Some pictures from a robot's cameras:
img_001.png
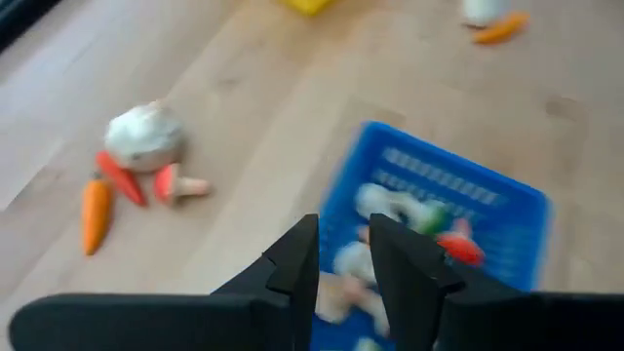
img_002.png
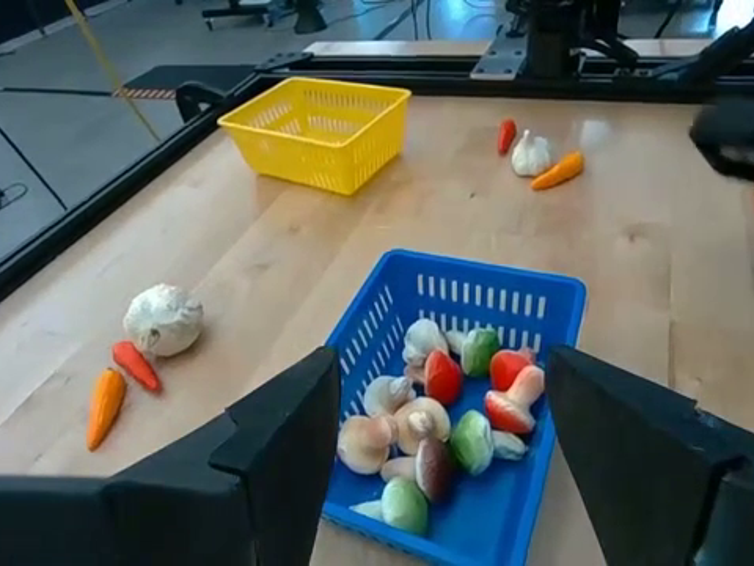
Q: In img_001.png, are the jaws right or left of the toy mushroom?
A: right
